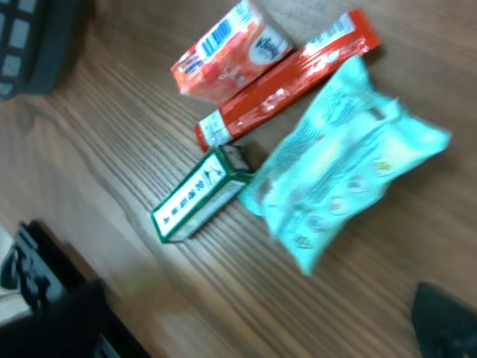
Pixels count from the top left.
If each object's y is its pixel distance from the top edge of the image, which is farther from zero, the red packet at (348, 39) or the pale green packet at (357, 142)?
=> The pale green packet
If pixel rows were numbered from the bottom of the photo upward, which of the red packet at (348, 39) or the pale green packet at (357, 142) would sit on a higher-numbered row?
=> The red packet
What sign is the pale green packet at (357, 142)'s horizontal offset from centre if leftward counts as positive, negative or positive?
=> Negative
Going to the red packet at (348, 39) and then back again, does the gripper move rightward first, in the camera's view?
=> Yes
